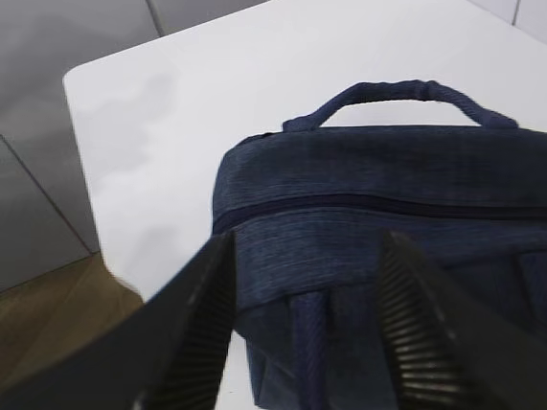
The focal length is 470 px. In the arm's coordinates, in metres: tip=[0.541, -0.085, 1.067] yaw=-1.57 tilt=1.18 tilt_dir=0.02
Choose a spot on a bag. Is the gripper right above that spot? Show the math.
Bag: at (499, 201)
Where the gripper would land: (312, 397)
Offset right in the image ≈ 0.103 m
Offset up in the image ≈ 0.091 m
Image right, in the arm's axes = (cos(yaw), sin(yaw)) = (cos(-1.57), sin(-1.57)) = (0.001, -1.000)
Image up, in the arm's axes = (-sin(yaw), cos(yaw)) = (1.000, 0.001)
Move = offset right * image right + offset up * image up = 0.103 * (0.001, -1.000) + 0.091 * (1.000, 0.001) = (0.091, -0.103) m
New position = tip + move = (0.541, -0.085) + (0.091, -0.103) = (0.632, -0.188) m
Distance to move = sqrt(0.091^2 + (-0.103)^2) = 0.137 m
Lined up (within 0.02 m)? 0.137 >= 0.02, so no
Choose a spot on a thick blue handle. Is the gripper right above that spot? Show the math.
Thick blue handle: at (416, 89)
Where the gripper would land: (312, 397)
Offset right in the image ≈ 0.082 m
Offset up in the image ≈ 0.211 m
Image right, in the arm's axes = (cos(yaw), sin(yaw)) = (cos(-1.57), sin(-1.57)) = (0.001, -1.000)
Image up, in the arm's axes = (-sin(yaw), cos(yaw)) = (1.000, 0.001)
Move = offset right * image right + offset up * image up = 0.082 * (0.001, -1.000) + 0.211 * (1.000, 0.001) = (0.211, -0.082) m
New position = tip + move = (0.541, -0.085) + (0.211, -0.082) = (0.752, -0.167) m
Distance to move = sqrt(0.211^2 + (-0.082)^2) = 0.226 m
Lined up (within 0.02 m)? 0.226 >= 0.02, so no
